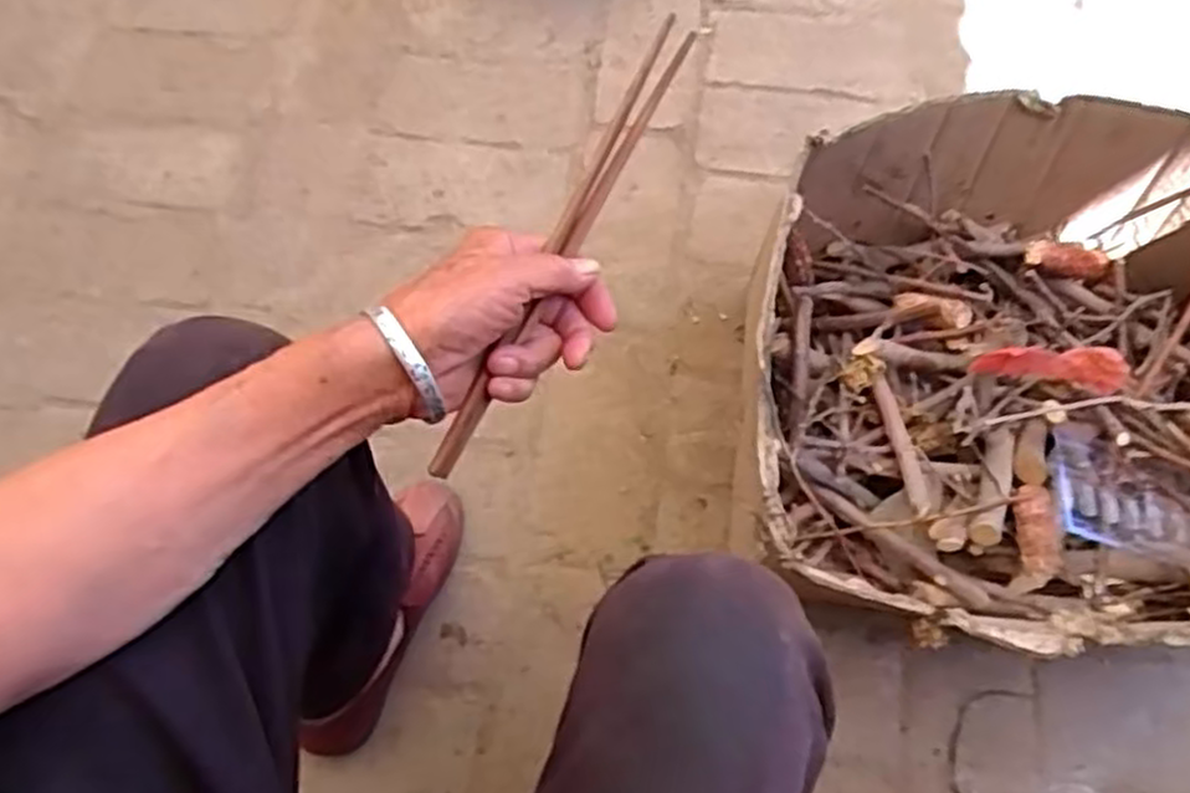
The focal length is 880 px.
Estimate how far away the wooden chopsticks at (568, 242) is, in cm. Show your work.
Endpoints: (687, 32), (431, 478)
Actual size ≈ 25.5 cm
Size in the image = sqrt((687 - 431)^2 + (478 - 32)^2) = 514 px
Distance = focal length * actual size / size in the image = 880 * 25.5 / 514 = 43.7 cm
